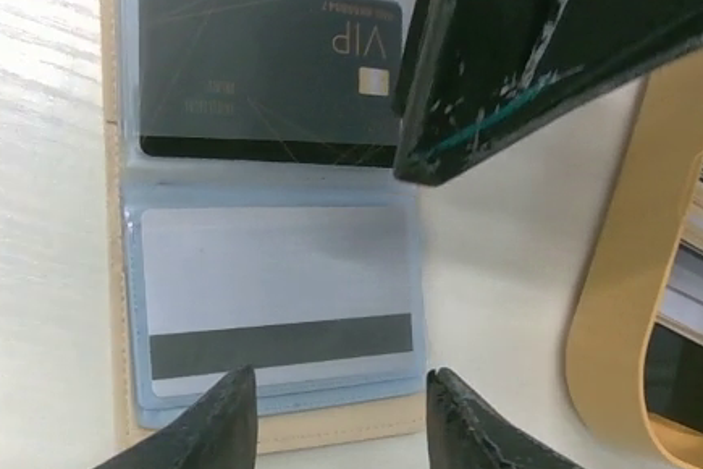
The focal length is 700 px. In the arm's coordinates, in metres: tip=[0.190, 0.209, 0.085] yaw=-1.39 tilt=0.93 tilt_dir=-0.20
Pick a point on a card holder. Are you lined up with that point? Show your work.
Card holder: pixel (267, 243)
Spot straight below the gripper: (240, 347)
Error right in the picture: about 0.009 m
Error up in the picture: about 0.032 m
Picture right, in the arm's axes = (cos(yaw), sin(yaw)) = (cos(-1.39), sin(-1.39)) = (0.180, -0.984)
Picture up, in the arm's axes = (-sin(yaw), cos(yaw)) = (0.984, 0.180)
Move = error right * picture right + error up * picture up = 0.009 * (0.180, -0.984) + 0.032 * (0.984, 0.180) = (0.033, -0.003) m
New position = tip + move = (0.190, 0.209) + (0.033, -0.003) = (0.223, 0.206) m
Distance to move = sqrt(0.033^2 + (-0.003)^2) = 0.033 m
Lined up (within 0.02 m)? 0.033 >= 0.02, so no
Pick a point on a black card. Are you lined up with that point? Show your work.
Black card: pixel (272, 55)
Spot straight below the gripper: (240, 347)
Error right in the picture: about 0.011 m
Error up in the picture: about 0.089 m
Picture right, in the arm's axes = (cos(yaw), sin(yaw)) = (cos(-1.39), sin(-1.39)) = (0.180, -0.984)
Picture up, in the arm's axes = (-sin(yaw), cos(yaw)) = (0.984, 0.180)
Move = error right * picture right + error up * picture up = 0.011 * (0.180, -0.984) + 0.089 * (0.984, 0.180) = (0.090, 0.005) m
New position = tip + move = (0.190, 0.209) + (0.090, 0.005) = (0.280, 0.214) m
Distance to move = sqrt(0.090^2 + 0.005^2) = 0.090 m
Lined up (within 0.02 m)? 0.090 >= 0.02, so no
